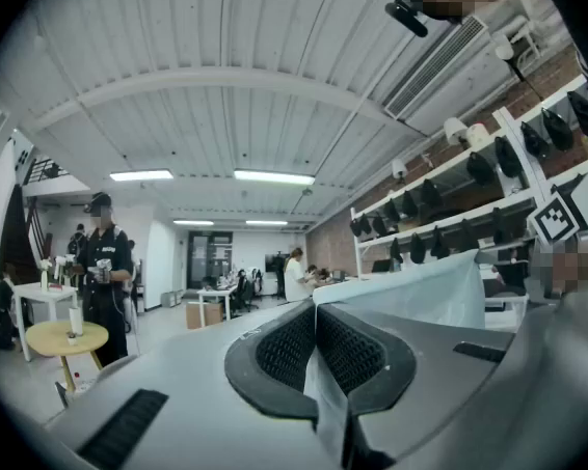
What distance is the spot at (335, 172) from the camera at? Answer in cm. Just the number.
274.0
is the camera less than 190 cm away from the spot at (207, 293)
No.
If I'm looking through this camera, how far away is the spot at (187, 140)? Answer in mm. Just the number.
1771
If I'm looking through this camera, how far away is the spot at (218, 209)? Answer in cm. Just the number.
437.7
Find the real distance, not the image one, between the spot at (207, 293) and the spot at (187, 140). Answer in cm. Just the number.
246.6
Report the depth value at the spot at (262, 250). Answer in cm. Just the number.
562.5
